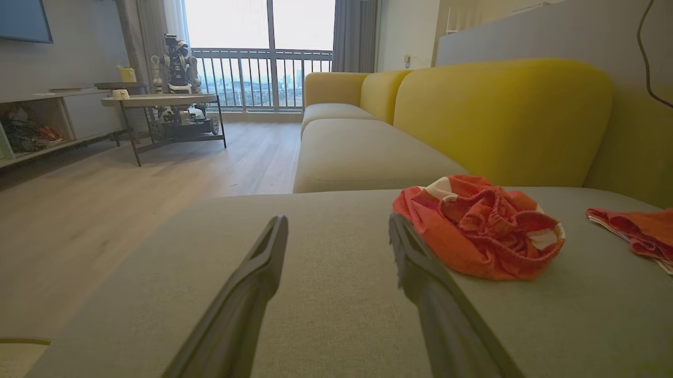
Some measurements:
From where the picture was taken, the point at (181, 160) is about 2.00 metres away.
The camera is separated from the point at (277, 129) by 3.25 metres.
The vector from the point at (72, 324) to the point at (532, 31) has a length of 1.52 metres.
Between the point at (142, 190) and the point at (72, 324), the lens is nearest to the point at (72, 324).
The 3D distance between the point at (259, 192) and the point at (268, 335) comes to 1.33 metres.
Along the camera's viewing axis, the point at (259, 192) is 1.51 metres out.
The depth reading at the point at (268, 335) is 0.24 metres.
